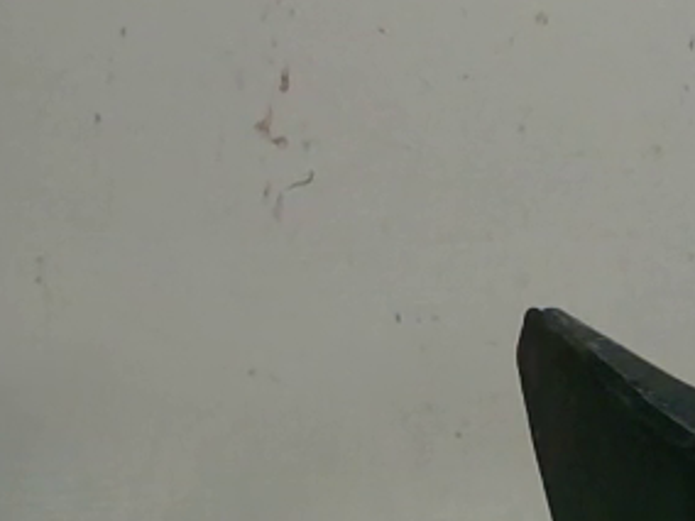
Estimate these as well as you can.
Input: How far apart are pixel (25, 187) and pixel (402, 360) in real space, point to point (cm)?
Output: It's about 21.8 cm.
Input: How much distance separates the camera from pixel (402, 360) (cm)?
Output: 47.2 cm, roughly.
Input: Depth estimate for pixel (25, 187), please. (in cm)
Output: It's about 50.0 cm away.
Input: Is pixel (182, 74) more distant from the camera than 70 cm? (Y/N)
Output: N
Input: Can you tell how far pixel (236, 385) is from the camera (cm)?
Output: 46.1 cm, roughly.
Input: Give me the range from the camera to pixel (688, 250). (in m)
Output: Roughly 0.508 m.
